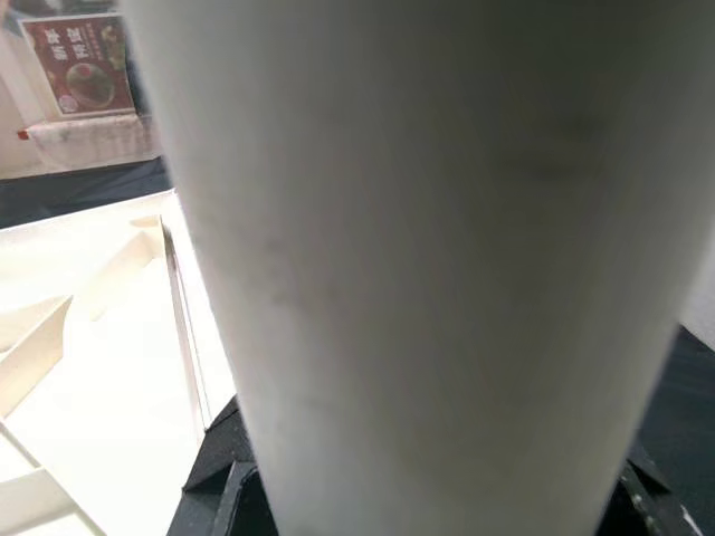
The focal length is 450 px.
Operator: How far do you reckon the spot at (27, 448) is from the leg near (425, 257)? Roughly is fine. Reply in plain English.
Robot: It's about 0.29 m.
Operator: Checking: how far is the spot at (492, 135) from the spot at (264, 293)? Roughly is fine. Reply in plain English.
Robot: ~0.03 m
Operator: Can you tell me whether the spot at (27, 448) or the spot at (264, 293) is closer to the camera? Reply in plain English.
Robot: The spot at (264, 293) is closer to the camera.
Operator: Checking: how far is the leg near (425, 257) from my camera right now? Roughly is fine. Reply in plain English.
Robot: Roughly 0.05 m.
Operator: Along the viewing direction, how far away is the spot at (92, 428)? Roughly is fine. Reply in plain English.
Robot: The spot at (92, 428) sits about 0.26 m away.
